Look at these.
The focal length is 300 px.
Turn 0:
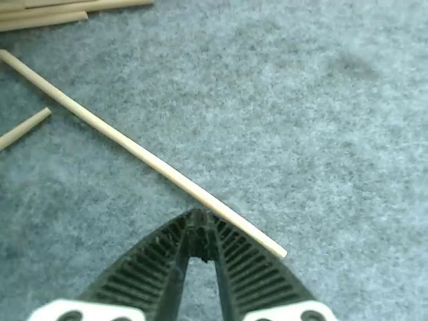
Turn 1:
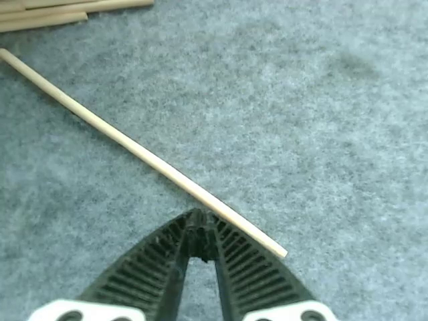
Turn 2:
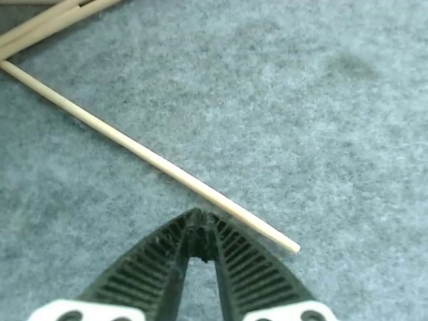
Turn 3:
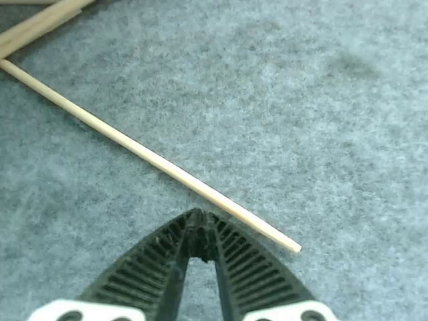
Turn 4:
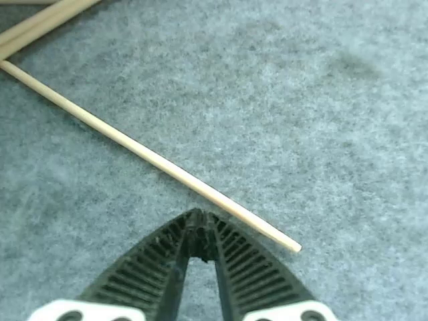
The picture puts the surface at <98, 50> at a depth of 17.7 cm.
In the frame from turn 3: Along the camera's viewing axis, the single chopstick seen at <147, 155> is 15.5 cm out.
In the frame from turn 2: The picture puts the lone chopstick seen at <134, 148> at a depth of 15.6 cm.
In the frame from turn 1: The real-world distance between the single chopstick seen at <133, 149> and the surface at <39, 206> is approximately 5.5 cm.
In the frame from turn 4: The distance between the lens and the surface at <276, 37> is 17.3 cm.
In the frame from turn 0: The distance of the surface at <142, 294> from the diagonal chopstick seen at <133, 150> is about 9.0 cm.
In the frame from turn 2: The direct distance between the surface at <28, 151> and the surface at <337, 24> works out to 18.5 cm.
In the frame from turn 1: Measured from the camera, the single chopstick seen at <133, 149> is 15.6 cm away.
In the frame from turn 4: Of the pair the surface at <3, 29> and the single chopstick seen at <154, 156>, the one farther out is the surface at <3, 29>.
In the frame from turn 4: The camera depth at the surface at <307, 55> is 17.0 cm.
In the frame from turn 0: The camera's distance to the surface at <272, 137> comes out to 15.8 cm.
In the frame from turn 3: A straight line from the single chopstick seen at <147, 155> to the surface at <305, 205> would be 8.4 cm long.
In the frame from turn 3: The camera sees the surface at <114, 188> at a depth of 15.5 cm.
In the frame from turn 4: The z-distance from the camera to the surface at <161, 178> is 15.5 cm.
